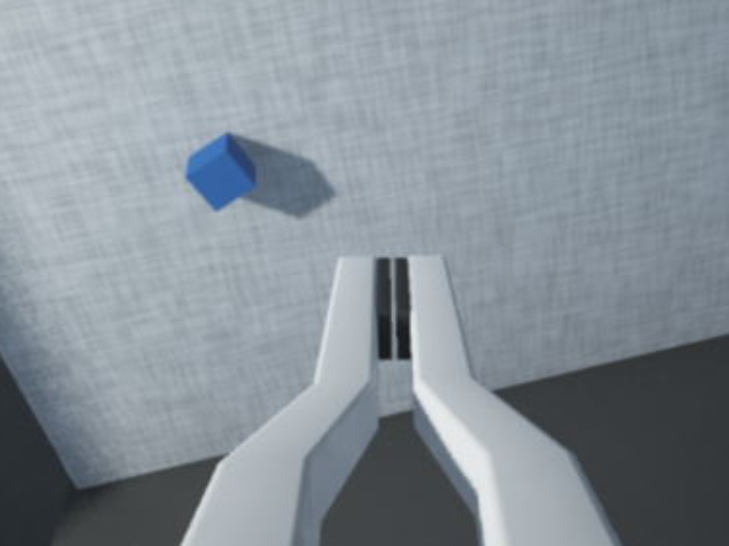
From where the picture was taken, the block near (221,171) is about 453 millimetres away.
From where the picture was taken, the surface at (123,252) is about 516 millimetres away.
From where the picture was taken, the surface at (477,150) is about 508 millimetres away.
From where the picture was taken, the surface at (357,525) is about 569 millimetres away.
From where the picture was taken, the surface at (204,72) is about 447 millimetres away.
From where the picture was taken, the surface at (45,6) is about 411 millimetres away.
